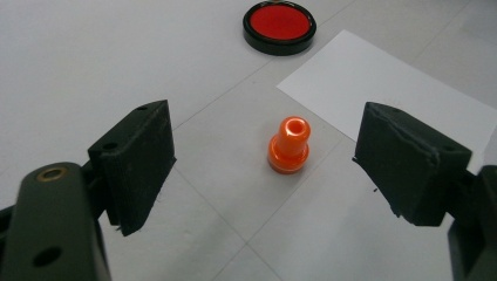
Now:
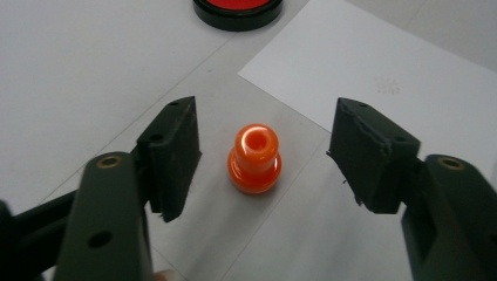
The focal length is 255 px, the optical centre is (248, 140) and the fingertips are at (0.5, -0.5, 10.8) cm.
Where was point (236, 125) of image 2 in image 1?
[274, 123]
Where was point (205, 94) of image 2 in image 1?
[250, 99]
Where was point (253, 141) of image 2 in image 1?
[293, 127]
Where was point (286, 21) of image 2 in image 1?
[315, 51]
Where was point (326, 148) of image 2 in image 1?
[350, 153]
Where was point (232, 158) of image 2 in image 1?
[273, 141]
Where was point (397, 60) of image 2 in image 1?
[404, 87]
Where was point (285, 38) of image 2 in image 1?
[314, 63]
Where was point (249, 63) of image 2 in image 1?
[285, 79]
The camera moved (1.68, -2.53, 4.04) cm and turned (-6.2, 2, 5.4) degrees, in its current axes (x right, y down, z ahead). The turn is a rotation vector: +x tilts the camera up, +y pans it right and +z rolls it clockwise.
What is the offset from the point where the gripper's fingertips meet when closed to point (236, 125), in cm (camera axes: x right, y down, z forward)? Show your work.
Same point in image 1: (274, 123)
Lens distortion: small
Corrected for the turn = (274, 123) rotated by (6.2, -2, -5.4) degrees = (262, 93)
Disparity in y = 93 - 125 = -32 px
Pixels from centre = 93 - 140 = -47 px
Depth = (focal length * move down - pixels from centre * move ahead) / disparity = (255 * (-2.53) - (-47) * 4.04) / (-32) = (-645.15 - (-189.88)) / (-32) = -455.27 / (-32) = 14.2 cm
Right of the camera = (x - centre x) * depth / focal length = (236 - 248) * 14.2 / 255 = -0.7 cm
Down from the camera = (y - centre y) * depth / focal length = (125 - 140) * 14.2 / 255 = -0.8 cm
Offset = (right, down, depth) - fingertips = (-0.7, -0.8, 14.2) - (0.5, -0.5, 10.8) = (-1.2, -0.3, 3.4) cm
Between the fingers? no
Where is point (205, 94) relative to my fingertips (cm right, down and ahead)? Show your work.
Same point in image 1: (250, 99)
Lens distortion: small
Corrected for the turn = (250, 99) rotated by (6.2, -2, -5.4) degrees = (236, 70)
Disparity in x = 236 - 205 = 31 px
Pixels from centre = 236 - 248 = -12 px
Depth = (focal length * move right - pixels from centre * move ahead) / disparity = (255 * 1.68 - (-12) * 4.04) / 31 = (428.4 - (-48.48)) / 31 = 476.88 / 31 = 15.4 cm
Right of the camera = (x - centre x) * depth / focal length = (205 - 248) * 15.4 / 255 = -2.6 cm
Down from the camera = (y - centre y) * depth / focal length = (94 - 140) * 15.4 / 255 = -2.8 cm
Offset = (right, down, depth) - fingertips = (-2.6, -2.8, 15.4) - (0.5, -0.5, 10.8) = (-3.1, -2.3, 4.6) cm
Between the fingers? no
